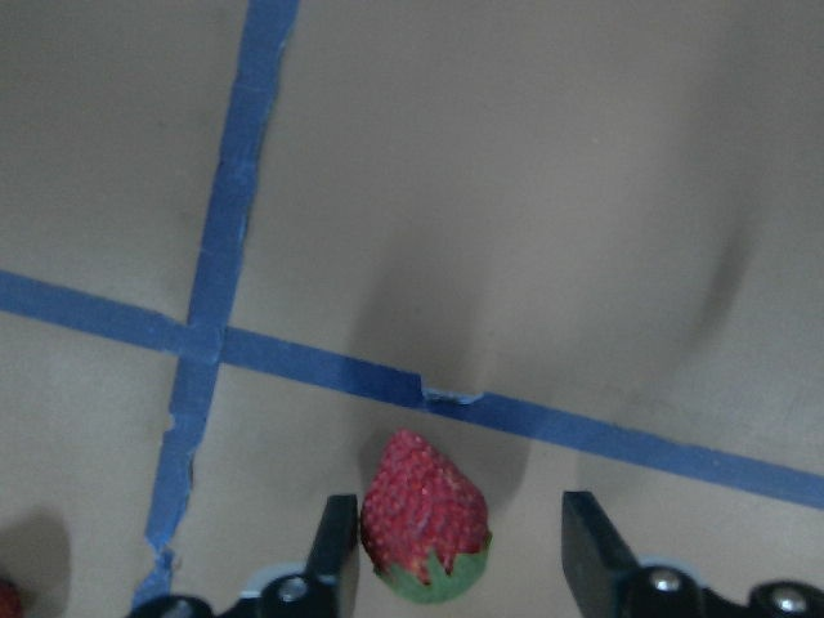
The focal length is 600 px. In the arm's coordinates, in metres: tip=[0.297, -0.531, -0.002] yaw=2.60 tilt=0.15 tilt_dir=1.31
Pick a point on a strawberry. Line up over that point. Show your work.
Strawberry: pixel (425, 531)
Spot straight below the gripper: (459, 526)
Gap right in the picture ≈ -0.009 m
Gap up in the picture ≈ 0.018 m
Picture right, in the arm's axes = (cos(yaw), sin(yaw)) = (cos(2.60), sin(2.60)) = (-0.857, 0.516)
Picture up, in the arm's axes = (-sin(yaw), cos(yaw)) = (-0.516, -0.857)
Move = gap right × picture right + gap up × picture up = -0.009 × (-0.857, 0.516) + 0.018 × (-0.516, -0.857) = (-0.002, -0.020) m
New position = tip + move = (0.297, -0.531) + (-0.002, -0.020) = (0.295, -0.551) m
Length of the move = √((-0.002)² + (-0.020)²) = 0.02010 m
Lined up to begin with (within 0.02 m)? 0.02010 ≥ 0.02, so no
